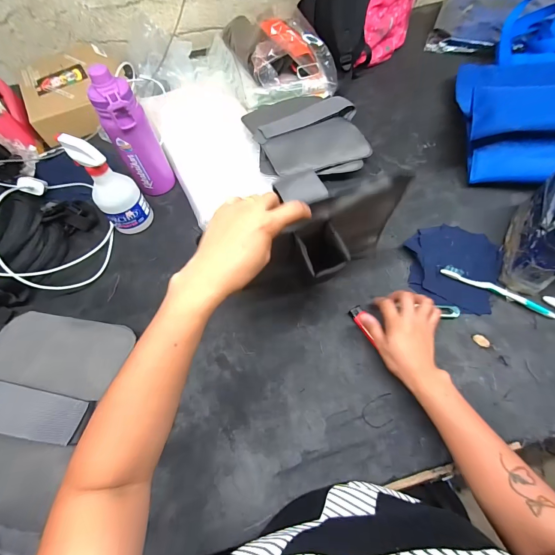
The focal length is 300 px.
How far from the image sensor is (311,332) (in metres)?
0.490

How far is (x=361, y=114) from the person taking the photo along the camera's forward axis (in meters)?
0.741

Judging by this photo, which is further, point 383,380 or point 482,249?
point 482,249

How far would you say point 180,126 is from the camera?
720 millimetres

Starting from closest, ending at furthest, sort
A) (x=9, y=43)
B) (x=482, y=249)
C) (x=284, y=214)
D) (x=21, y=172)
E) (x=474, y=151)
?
(x=284, y=214) → (x=482, y=249) → (x=474, y=151) → (x=21, y=172) → (x=9, y=43)

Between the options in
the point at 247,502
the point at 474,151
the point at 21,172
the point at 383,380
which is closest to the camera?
the point at 247,502

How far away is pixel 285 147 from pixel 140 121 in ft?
0.918

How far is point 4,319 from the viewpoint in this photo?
0.536 meters

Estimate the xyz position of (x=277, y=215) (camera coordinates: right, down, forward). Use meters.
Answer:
(0.000, -0.058, 0.285)

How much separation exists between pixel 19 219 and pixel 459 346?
783 millimetres

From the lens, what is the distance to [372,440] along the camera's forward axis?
0.411m

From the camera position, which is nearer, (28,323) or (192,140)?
(28,323)

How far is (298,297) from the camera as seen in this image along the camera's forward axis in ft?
1.664

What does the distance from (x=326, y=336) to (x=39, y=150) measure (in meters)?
0.818

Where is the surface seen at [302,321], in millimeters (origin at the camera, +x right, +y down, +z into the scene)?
(42, 73, 499)

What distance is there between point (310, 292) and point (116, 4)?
1.006m

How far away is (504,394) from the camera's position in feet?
1.397

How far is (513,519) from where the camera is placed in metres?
0.297

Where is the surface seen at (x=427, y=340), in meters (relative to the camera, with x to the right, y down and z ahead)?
(0.211, 0.089, 0.420)

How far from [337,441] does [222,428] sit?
6.43 inches

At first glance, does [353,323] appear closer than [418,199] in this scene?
Yes

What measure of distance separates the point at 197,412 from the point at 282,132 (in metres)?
0.564

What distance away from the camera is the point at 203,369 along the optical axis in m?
0.474
